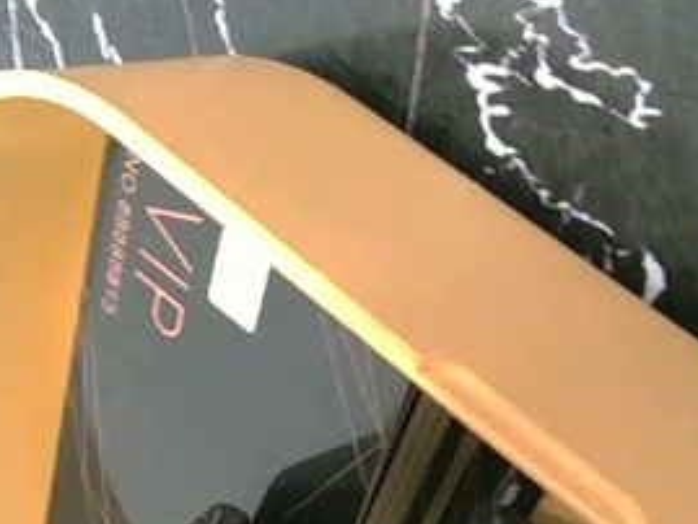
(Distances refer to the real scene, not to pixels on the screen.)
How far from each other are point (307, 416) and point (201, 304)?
0.068 feet

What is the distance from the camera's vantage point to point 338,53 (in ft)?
0.517

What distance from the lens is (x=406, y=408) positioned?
0.129 metres

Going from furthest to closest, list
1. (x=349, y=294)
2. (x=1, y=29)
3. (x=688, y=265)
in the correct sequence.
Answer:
(x=1, y=29), (x=688, y=265), (x=349, y=294)

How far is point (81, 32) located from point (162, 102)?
71 mm

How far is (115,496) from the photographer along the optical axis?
6.74 inches

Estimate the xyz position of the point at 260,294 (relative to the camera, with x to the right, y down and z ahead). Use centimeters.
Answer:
(-1.0, 0.4, 13.7)

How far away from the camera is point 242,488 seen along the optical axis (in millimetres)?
150

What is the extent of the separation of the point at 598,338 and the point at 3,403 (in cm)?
10.3

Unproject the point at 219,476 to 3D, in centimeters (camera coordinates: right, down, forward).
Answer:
(-1.8, 2.9, 15.3)

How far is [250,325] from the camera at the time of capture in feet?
0.460

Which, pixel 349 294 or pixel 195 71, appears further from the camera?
pixel 195 71

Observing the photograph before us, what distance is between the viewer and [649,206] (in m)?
0.131

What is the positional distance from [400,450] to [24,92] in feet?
0.195

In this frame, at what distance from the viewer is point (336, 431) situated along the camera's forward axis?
0.136 metres

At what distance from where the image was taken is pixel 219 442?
151 millimetres

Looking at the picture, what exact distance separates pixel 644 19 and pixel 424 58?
31 millimetres

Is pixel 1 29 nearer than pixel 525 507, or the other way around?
pixel 525 507

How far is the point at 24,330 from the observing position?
172 mm

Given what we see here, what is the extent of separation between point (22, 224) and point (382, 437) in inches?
2.49

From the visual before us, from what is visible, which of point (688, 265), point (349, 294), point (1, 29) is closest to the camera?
point (349, 294)

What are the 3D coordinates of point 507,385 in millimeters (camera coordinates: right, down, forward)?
(14, 11, 102)
